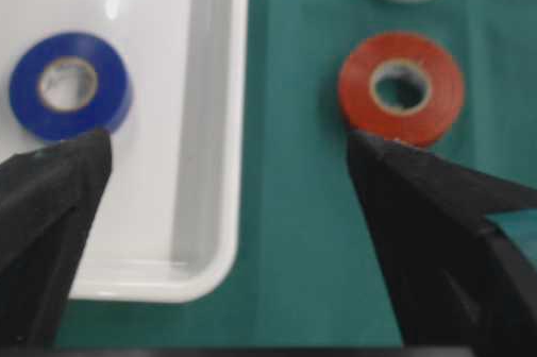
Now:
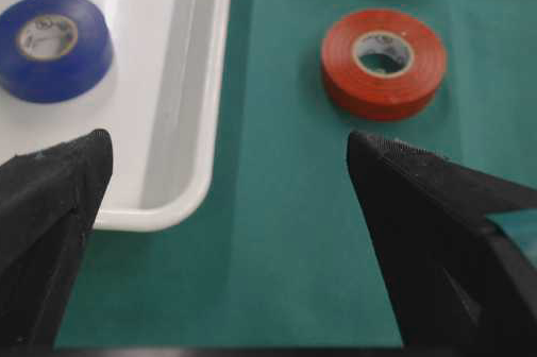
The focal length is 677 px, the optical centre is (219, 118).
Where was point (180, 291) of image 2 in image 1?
[213, 339]
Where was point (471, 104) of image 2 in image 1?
[488, 131]
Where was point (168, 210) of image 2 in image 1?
[198, 282]
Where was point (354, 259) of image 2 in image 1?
[372, 302]
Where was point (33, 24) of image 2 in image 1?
[52, 69]
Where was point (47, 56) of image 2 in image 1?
[69, 107]
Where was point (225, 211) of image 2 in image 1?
[251, 257]
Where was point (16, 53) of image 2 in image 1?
[39, 104]
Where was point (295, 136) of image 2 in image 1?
[314, 174]
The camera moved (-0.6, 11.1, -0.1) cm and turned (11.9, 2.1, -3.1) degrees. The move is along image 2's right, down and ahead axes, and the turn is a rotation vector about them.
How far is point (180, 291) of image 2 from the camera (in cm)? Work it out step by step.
Match in image 1: (213, 339)
Lens distortion: small
Corrected for the turn = (213, 339) rotated by (-11.9, -2.1, 3.1) degrees = (169, 507)
Shift in y = 507 - 291 = 216 px
Pixels from centre = 507 - 118 = 389 px
Depth = (focal length * move down - pixels from centre * move ahead) / shift = (677 * 11.1 - 389 * (-0.1)) / 216 = (7514.7 - (-38.9)) / 216 = 7553.6 / 216 = 35.0 cm
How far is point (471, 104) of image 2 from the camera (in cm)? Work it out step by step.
Match in image 1: (488, 131)
Lens distortion: small
Corrected for the turn = (488, 131) rotated by (-11.9, -2.1, 3.1) degrees = (462, 287)
Shift in y = 287 - 104 = 183 px
Pixels from centre = 287 - 118 = 169 px
Depth = (focal length * move down - pixels from centre * move ahead) / shift = (677 * 11.1 - 169 * (-0.1)) / 183 = (7514.7 - (-16.9)) / 183 = 7531.6 / 183 = 41.2 cm
